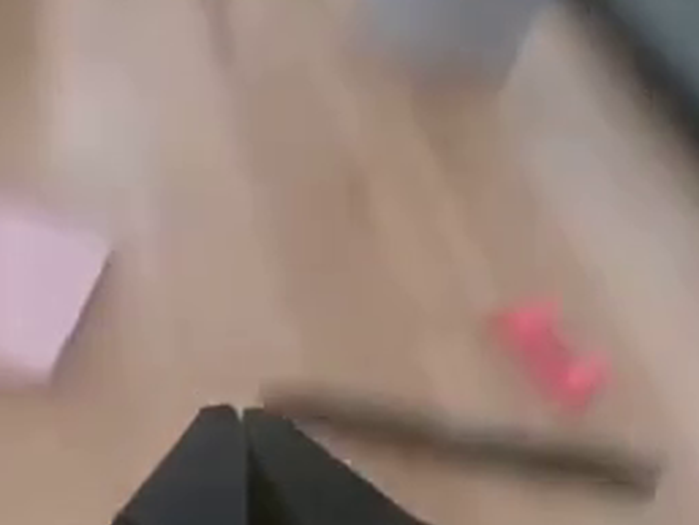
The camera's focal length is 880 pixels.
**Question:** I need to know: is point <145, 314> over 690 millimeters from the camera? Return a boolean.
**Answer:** False

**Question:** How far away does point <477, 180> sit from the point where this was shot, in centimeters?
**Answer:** 44.9 centimeters

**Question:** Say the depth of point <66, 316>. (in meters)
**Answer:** 0.314 meters

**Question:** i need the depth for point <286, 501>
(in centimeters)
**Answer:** 8.1 centimeters

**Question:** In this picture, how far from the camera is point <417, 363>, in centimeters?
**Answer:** 35.5 centimeters

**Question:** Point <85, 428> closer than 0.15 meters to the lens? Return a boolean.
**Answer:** False

